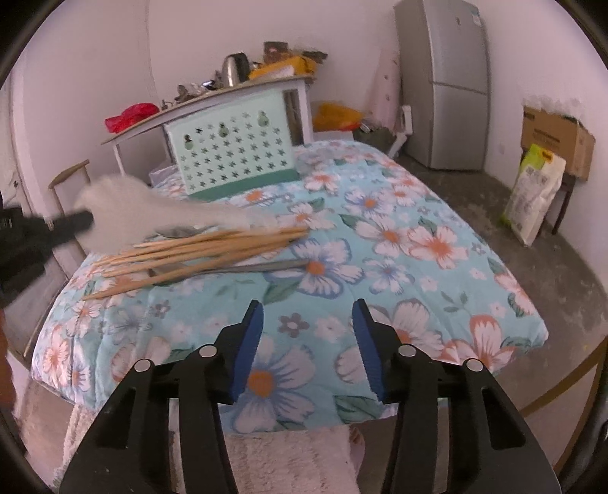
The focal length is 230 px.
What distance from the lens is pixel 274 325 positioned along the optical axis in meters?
0.138

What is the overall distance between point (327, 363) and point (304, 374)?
1.4 centimetres

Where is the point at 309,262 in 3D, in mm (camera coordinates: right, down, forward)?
(-1, 10, 187)

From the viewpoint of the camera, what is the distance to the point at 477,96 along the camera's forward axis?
119.9cm

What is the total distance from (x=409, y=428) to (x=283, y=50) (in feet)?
6.701

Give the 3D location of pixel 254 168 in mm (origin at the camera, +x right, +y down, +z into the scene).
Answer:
(-81, -118, 317)

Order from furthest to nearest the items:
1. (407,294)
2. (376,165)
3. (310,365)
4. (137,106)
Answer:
1. (137,106)
2. (376,165)
3. (407,294)
4. (310,365)

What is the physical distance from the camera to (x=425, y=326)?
12.9 centimetres

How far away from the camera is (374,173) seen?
1.154 feet

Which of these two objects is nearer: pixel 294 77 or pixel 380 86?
pixel 294 77

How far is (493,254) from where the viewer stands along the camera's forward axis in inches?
7.34

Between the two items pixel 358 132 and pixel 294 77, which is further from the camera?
pixel 358 132

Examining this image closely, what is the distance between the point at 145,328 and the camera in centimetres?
14.1

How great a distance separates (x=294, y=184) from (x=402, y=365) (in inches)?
10.98

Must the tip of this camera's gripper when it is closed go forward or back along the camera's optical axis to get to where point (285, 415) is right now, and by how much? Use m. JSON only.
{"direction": "back", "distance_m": 0.032}

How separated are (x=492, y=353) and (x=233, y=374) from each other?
0.148 m

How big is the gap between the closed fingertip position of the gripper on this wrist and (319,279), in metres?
0.044

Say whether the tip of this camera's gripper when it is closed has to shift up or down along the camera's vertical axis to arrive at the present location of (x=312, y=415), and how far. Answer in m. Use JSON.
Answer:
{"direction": "down", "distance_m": 0.048}

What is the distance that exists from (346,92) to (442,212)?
2.083m

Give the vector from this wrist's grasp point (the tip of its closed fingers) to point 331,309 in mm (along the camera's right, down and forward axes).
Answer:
(12, 2, 17)

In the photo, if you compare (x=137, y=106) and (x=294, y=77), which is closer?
(x=294, y=77)

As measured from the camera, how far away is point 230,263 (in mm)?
198

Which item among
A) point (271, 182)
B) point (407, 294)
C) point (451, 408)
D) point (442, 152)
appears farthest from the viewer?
point (442, 152)

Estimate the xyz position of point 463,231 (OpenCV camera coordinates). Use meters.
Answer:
(0.167, -0.020, 0.217)

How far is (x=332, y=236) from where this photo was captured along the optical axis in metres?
0.214

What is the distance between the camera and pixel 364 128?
66.78 inches

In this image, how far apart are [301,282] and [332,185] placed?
0.184 metres
